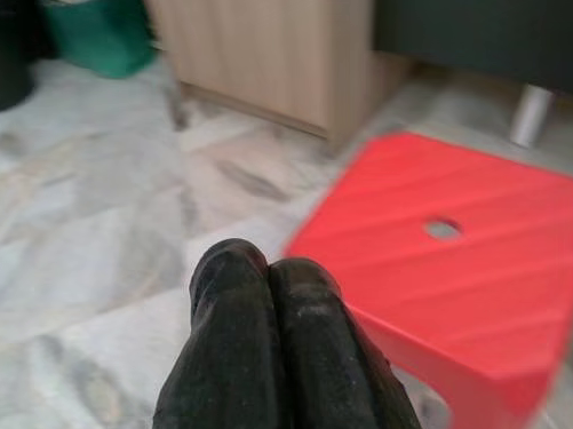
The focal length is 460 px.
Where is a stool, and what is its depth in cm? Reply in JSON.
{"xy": [471, 275], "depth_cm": 43.4}
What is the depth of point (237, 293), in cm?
7.0
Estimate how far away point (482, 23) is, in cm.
90.7
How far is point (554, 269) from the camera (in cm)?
42.6
